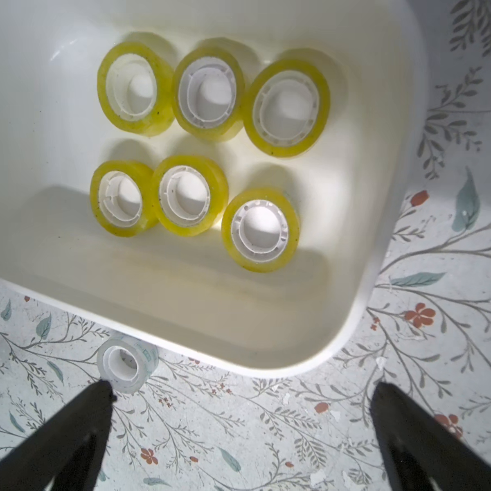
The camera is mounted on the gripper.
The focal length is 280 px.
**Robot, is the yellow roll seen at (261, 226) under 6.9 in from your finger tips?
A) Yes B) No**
A

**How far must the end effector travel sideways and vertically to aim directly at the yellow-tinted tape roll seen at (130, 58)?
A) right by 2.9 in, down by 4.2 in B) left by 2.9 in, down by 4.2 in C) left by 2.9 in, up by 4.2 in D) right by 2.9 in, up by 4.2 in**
C

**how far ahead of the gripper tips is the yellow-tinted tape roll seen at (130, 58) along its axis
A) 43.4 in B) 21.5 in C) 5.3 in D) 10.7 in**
C

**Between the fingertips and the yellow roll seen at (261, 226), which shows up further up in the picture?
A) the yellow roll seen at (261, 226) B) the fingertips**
A

